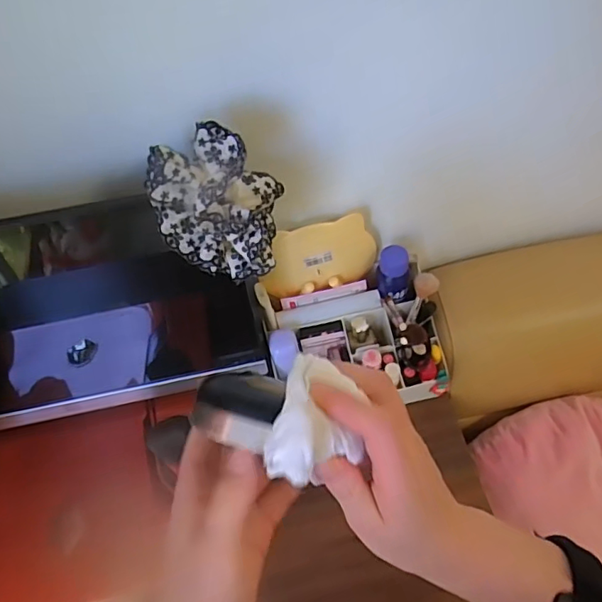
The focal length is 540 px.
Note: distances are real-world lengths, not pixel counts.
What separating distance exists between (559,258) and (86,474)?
0.759 meters

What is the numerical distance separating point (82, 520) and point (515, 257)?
76.3 centimetres

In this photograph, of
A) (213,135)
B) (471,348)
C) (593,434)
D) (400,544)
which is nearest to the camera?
(400,544)

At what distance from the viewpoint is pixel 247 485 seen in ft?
0.901

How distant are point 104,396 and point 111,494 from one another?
4.80 inches

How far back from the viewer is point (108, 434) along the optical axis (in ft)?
2.262

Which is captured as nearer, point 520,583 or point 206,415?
point 206,415

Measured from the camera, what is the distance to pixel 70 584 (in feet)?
2.114

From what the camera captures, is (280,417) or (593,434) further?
(593,434)

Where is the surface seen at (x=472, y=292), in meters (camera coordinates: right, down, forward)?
(0.316, -0.016, 0.986)

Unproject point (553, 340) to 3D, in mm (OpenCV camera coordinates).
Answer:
(416, 65, 883)

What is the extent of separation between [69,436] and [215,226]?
1.329ft

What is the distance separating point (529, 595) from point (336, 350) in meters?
0.432

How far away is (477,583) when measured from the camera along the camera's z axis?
1.043ft

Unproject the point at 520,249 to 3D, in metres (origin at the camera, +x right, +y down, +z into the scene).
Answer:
(0.369, -0.087, 0.902)

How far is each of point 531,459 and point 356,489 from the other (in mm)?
509

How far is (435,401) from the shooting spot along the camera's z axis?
735 millimetres

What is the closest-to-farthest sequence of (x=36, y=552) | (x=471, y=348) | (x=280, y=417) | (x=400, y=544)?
(x=280, y=417) < (x=400, y=544) < (x=36, y=552) < (x=471, y=348)

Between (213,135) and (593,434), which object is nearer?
(213,135)

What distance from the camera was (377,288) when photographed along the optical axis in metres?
0.720

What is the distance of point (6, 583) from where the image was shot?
64.2 cm

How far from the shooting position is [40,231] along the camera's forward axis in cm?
197.6

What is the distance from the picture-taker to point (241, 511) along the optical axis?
0.269 meters
